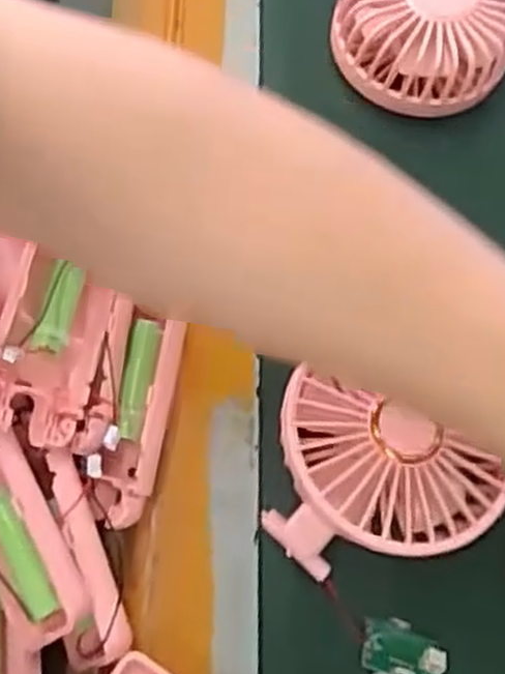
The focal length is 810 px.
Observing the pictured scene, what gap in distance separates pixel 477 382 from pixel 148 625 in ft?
0.56

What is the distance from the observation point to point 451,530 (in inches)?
12.65

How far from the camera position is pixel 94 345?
0.33 metres

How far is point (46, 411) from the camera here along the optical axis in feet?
1.03

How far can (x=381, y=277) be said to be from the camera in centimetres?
23.4

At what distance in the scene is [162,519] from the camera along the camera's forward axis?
0.35 metres

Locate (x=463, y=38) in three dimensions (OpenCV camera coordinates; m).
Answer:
(0.099, -0.141, 0.376)

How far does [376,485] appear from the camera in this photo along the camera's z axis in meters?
0.32

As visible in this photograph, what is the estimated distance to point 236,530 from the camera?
0.35m

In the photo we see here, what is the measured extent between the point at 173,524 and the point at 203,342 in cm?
7.5

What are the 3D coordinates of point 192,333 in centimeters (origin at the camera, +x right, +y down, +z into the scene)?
(-2.6, -0.2, 34.7)

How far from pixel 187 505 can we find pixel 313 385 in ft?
0.24

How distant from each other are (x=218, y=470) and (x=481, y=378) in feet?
0.47

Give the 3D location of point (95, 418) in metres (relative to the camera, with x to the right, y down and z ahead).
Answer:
(-0.063, 0.031, 0.326)

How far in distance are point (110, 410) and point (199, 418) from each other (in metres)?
0.04

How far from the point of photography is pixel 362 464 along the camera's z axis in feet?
1.07

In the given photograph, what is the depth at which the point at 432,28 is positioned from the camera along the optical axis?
1.221 feet
